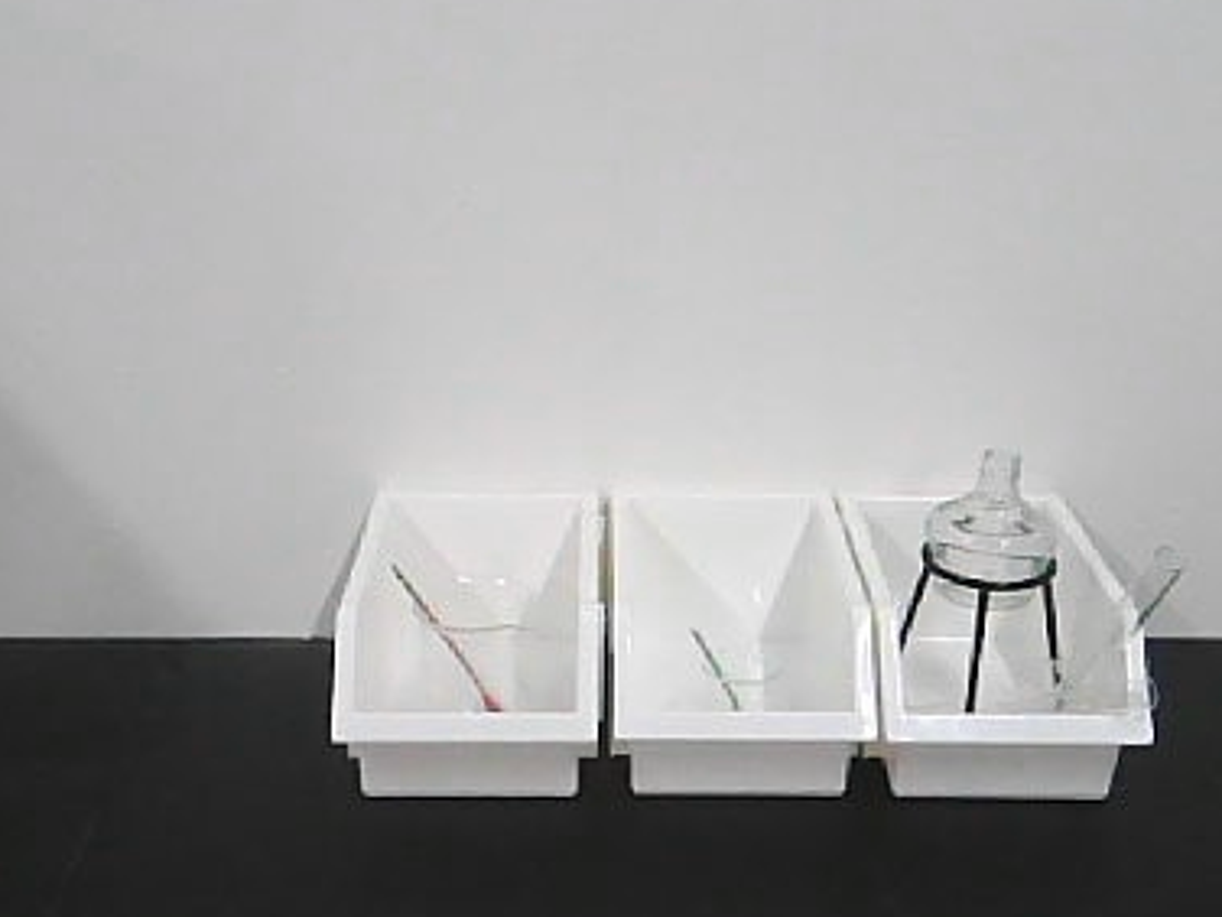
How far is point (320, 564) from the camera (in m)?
1.128
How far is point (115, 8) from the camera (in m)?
0.984
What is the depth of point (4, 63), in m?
0.998
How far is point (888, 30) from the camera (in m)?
0.987
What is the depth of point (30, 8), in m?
0.984
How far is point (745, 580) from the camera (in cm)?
112.1
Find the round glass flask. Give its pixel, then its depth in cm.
(983, 560), 97.2 cm
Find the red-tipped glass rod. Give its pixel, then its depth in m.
(485, 694), 1.067 m
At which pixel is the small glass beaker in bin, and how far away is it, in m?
(482, 606), 1.118 m
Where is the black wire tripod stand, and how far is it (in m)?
(1041, 580), 1.040 m
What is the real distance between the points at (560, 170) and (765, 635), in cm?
35.0
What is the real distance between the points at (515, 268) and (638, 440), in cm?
14.3
